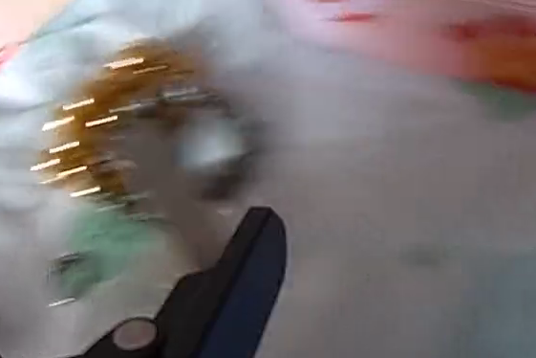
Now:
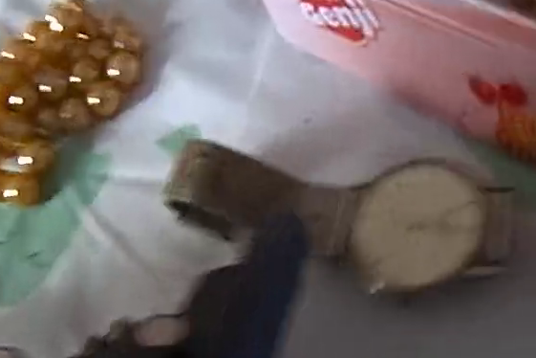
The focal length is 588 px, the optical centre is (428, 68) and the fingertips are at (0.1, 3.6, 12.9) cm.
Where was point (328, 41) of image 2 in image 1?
[344, 30]
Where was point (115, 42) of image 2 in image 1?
[174, 68]
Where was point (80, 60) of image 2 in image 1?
[147, 85]
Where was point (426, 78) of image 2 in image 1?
[417, 36]
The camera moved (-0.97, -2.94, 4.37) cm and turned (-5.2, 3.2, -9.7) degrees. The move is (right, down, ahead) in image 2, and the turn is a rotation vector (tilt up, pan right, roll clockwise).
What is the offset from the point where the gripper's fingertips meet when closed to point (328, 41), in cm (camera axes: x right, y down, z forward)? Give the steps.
Same point in image 1: (344, 30)
Lens distortion: small
Corrected for the turn = (344, 30) rotated by (5.2, -3.2, 9.7) degrees = (322, -41)
Shift in y = -41 - 41 = -82 px
Pixels from centre = -41 - 68 = -109 px
Depth = (focal length * move down - pixels from centre * move ahead) / shift = (588 * (-2.94) - (-109) * 4.37) / (-82) = (-1728.72 - (-476.33)) / (-82) = -1252.39 / (-82) = 15.3 cm
Right of the camera = (x - centre x) * depth / focal length = (328 - 428) * 15.3 / 588 = -2.6 cm
Down from the camera = (y - centre y) * depth / focal length = (41 - 68) * 15.3 / 588 = -0.7 cm
From the fingertips = (right, down, depth) - fingertips = (-2.6, -0.7, 15.3) - (0.1, 3.6, 12.9) = (-2.7, -4.3, 2.4) cm
Would closing now pinch that exact spot? no
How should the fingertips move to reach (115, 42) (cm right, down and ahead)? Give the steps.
Same point in image 1: (174, 68)
Lens distortion: noticeable, but triangulation still works here
Corrected for the turn = (174, 68) rotated by (5.2, -3.2, 9.7) degrees = (140, -33)
Shift in y = -33 - 42 = -75 px
Pixels from centre = -33 - 68 = -101 px
Depth = (focal length * move down - pixels from centre * move ahead) / shift = (588 * (-2.94) - (-101) * 4.37) / (-75) = (-1728.72 - (-441.37)) / (-75) = -1287.35 / (-75) = 17.2 cm
Right of the camera ≈ -10.2 cm
Down from the camera ≈ -0.9 cm
From the fingertips = (right, down, depth) - fingertips = (-10.2, -0.9, 17.2) - (0.1, 3.6, 12.9) = (-10.3, -4.5, 4.3) cm
Would closing now pinch that exact spot? no
